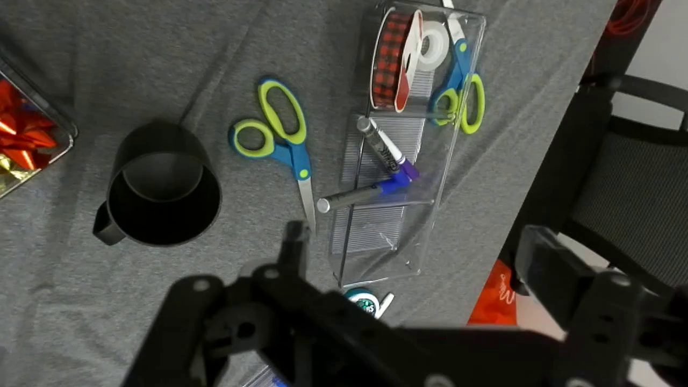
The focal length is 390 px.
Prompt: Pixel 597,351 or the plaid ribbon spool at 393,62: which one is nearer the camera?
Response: Pixel 597,351 is in front.

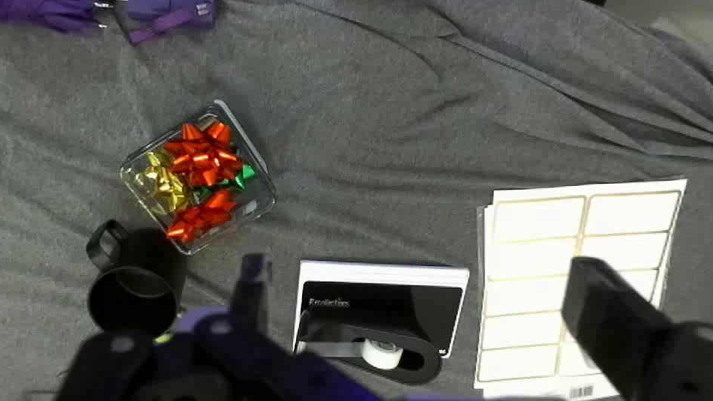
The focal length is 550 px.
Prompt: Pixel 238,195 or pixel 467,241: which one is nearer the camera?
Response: Pixel 238,195 is in front.

